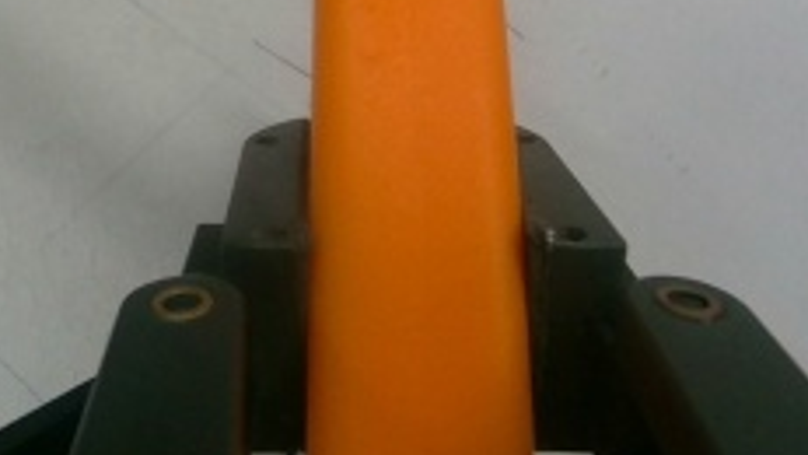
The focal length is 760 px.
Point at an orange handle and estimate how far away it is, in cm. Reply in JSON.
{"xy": [421, 400], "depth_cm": 7.4}
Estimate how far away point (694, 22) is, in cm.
23.1
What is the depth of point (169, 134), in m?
0.201
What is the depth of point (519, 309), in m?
0.078
